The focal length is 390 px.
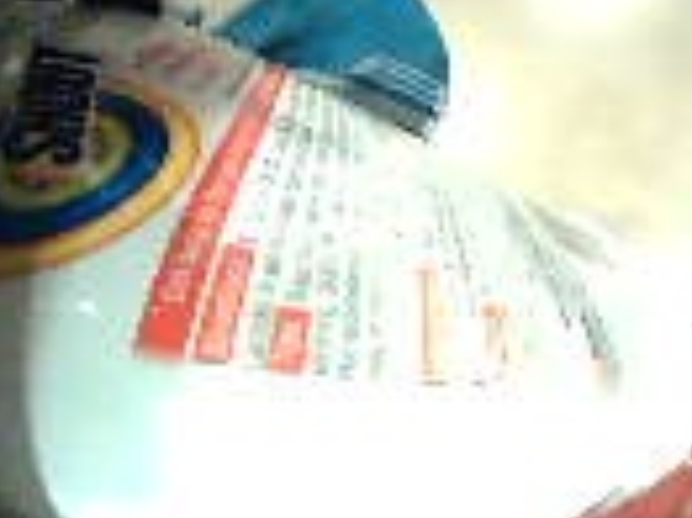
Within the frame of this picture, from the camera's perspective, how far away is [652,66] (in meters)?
0.247

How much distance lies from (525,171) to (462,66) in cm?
10.4

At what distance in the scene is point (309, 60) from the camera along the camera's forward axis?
13.56 inches

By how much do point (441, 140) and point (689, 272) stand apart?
243mm

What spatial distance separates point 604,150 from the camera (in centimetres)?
27.0

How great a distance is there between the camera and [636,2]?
24.8 centimetres

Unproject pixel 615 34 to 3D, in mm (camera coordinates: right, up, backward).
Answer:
(197, 199, -259)

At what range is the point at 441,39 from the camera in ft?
1.032

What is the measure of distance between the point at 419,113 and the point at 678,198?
0.225 m

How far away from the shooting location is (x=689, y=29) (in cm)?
23.0

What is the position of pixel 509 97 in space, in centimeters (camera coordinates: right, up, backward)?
(12.0, 13.4, -29.9)

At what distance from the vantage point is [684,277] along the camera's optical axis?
24.8cm

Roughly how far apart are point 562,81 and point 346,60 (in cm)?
17.9

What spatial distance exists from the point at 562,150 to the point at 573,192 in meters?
0.036

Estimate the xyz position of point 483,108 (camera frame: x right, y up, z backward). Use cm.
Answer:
(10.1, 12.4, -30.8)

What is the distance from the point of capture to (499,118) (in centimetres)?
30.4

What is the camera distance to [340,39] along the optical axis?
33.6 cm
